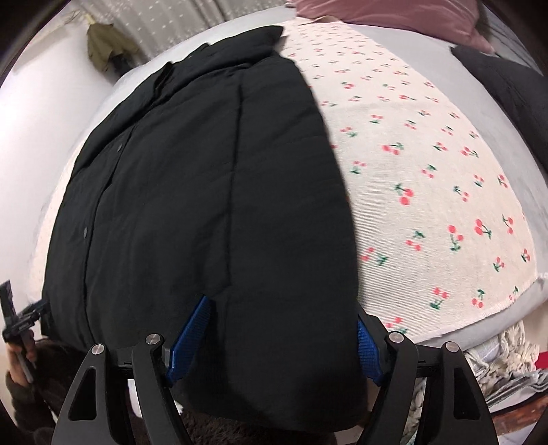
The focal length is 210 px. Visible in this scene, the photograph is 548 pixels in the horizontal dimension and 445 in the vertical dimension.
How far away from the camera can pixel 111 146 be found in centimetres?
29.3

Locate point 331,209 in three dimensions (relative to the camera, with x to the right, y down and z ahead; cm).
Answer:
(3.4, -1.7, 11.9)

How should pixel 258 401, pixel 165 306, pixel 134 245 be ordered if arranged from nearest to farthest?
pixel 258 401
pixel 165 306
pixel 134 245

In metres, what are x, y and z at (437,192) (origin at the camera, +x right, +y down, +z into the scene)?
(0.116, -0.033, 0.114)

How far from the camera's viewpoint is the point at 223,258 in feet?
0.42

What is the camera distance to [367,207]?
126 mm

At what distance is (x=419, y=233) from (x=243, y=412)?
14.9 centimetres

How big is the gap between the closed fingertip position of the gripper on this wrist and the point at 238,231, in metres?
0.05

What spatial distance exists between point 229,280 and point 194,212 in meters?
0.06

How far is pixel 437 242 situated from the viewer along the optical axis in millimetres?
104

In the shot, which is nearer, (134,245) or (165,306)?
(165,306)

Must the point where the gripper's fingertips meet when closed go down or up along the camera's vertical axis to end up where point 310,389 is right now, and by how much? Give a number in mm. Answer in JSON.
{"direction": "down", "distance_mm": 38}

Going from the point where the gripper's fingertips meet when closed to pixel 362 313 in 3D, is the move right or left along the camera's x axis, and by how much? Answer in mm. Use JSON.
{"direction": "right", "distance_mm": 42}

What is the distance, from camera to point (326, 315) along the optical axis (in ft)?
0.32

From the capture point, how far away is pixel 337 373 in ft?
0.28

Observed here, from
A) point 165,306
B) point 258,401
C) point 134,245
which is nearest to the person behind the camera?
point 258,401

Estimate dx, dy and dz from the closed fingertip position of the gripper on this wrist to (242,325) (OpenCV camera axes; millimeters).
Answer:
(-18, 11, -21)

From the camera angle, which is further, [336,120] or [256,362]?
[336,120]

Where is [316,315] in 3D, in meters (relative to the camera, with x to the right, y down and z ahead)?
(0.021, 0.039, 0.099)

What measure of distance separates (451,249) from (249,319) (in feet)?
0.43

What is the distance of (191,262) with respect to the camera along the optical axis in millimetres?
133

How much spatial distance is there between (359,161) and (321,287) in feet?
0.32

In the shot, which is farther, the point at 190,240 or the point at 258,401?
the point at 190,240

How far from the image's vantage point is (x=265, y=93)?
0.18 meters

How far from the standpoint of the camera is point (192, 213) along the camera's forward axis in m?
0.15

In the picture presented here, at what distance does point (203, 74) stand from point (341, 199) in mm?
320

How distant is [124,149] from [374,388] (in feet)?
1.34
